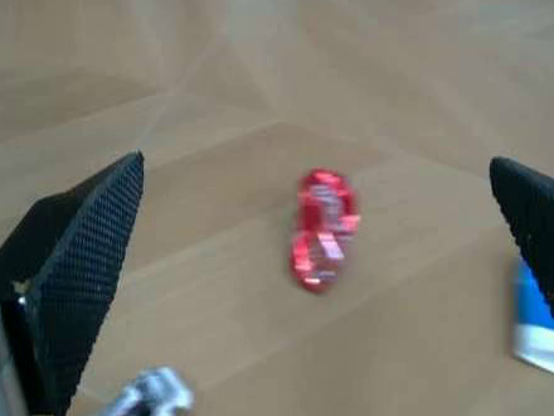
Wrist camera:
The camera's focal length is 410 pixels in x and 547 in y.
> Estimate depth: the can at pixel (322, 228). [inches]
18.6 inches
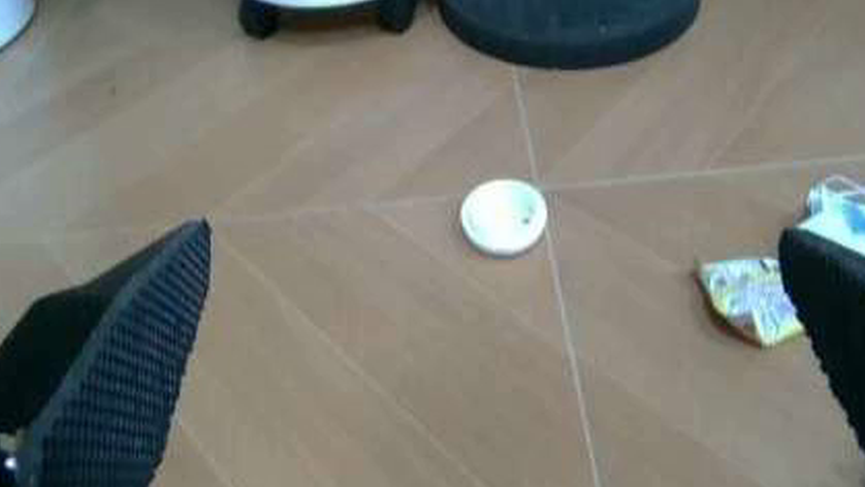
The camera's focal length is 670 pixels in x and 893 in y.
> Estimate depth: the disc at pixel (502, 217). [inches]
28.8 inches
